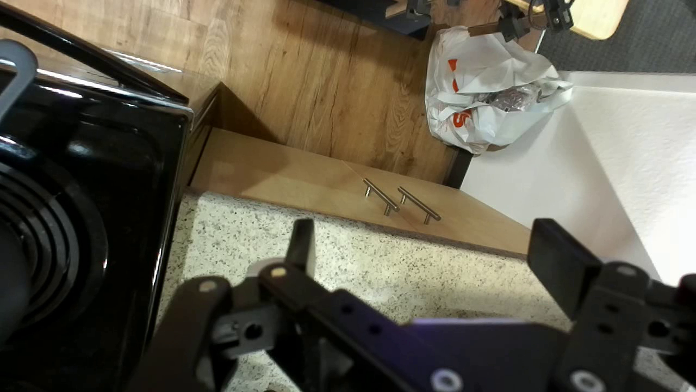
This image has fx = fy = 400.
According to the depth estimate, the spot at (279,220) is 50.9 centimeters from the camera.
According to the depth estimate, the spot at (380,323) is 8.8 centimeters from the camera.
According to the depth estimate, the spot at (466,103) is 115.8 centimeters from the camera.
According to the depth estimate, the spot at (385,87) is 135.6 centimeters from the camera.
